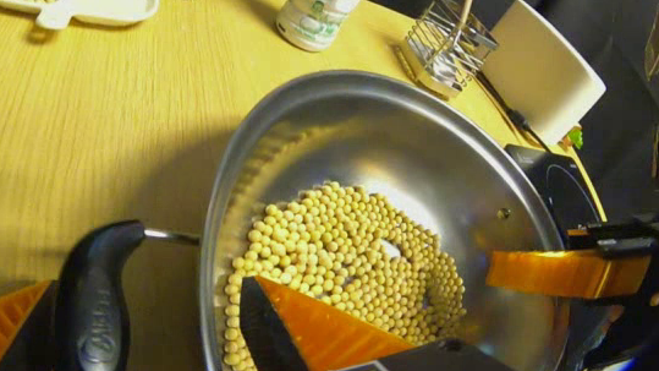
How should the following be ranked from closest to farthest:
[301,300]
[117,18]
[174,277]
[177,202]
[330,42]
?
1. [301,300]
2. [174,277]
3. [177,202]
4. [117,18]
5. [330,42]

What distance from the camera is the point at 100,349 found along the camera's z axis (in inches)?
3.50

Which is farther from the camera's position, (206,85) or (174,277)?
(206,85)

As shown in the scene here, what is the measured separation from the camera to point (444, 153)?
302mm

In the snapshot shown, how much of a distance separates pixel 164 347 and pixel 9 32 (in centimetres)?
24.8

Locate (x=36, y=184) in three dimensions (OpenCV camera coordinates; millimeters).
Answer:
(-137, 5, 149)

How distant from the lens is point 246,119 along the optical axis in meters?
0.160

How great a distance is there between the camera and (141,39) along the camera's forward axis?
250 mm

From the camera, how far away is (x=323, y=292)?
222mm

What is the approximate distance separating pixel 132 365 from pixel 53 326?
61mm

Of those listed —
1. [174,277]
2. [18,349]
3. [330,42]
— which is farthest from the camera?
[330,42]

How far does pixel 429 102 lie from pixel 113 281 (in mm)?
243

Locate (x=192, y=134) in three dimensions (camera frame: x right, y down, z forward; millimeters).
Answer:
(-85, -36, 230)

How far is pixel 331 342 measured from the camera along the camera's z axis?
0.370 feet

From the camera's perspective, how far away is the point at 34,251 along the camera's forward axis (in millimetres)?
135

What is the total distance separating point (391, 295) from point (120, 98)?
0.228 m

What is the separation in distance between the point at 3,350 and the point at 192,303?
0.106 metres

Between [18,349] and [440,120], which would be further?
[440,120]

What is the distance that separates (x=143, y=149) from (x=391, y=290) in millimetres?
187

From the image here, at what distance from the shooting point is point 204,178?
0.219 m

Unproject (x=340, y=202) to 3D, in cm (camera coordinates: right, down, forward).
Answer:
(0.8, 1.3, 26.7)

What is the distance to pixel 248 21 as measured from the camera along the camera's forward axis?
0.358 metres
